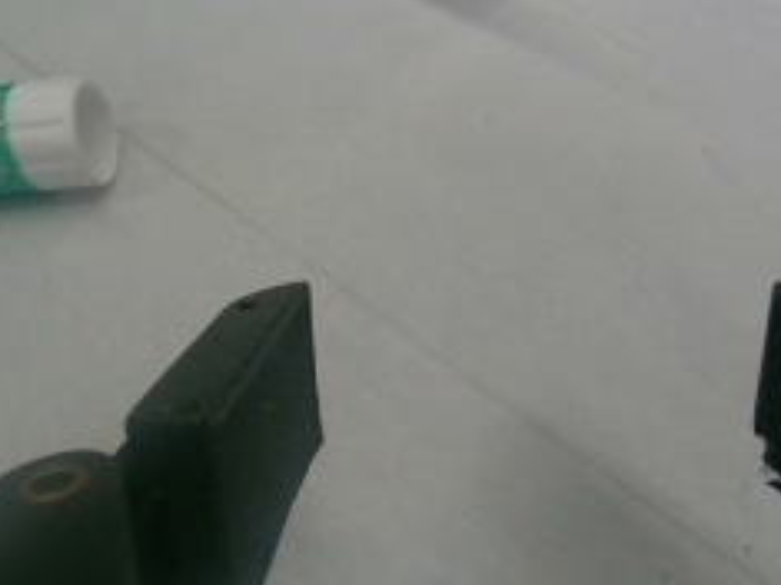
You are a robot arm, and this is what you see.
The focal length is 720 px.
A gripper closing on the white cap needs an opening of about 2.3cm.
